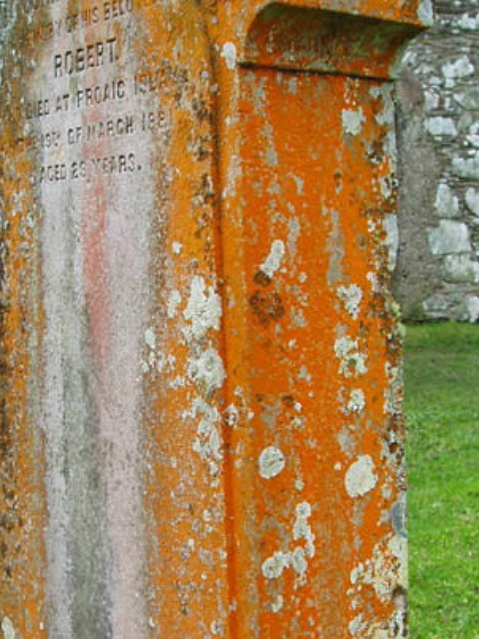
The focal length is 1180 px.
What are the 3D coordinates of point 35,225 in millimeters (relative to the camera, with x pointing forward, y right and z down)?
(2646, -457, -210)

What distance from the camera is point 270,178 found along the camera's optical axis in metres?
1.98

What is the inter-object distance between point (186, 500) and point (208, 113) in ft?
2.25

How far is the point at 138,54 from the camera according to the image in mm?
2248

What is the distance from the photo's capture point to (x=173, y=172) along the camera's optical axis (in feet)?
6.99

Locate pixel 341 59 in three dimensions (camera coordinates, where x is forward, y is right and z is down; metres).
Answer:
(2.03, 0.17, -0.44)

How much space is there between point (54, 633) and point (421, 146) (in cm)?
914

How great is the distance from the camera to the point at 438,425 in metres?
7.64

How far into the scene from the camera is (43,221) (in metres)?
2.61

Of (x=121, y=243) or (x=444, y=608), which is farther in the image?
(x=444, y=608)

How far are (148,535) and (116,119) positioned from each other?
0.81 meters

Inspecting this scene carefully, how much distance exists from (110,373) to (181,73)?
2.04 ft

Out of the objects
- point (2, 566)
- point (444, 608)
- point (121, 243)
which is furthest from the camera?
point (444, 608)

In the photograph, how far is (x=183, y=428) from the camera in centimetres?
213

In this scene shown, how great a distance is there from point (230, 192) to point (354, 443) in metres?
0.49

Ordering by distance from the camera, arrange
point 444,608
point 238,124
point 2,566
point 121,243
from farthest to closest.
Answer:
point 444,608, point 2,566, point 121,243, point 238,124

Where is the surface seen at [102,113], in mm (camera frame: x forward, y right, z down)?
(2372, -275, -412)

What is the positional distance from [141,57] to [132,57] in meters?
0.04

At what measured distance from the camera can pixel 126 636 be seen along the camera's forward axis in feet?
7.73

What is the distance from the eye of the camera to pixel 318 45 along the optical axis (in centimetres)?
200

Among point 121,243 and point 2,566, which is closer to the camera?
point 121,243

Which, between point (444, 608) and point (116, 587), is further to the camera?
point (444, 608)

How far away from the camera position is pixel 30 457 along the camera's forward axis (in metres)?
2.70
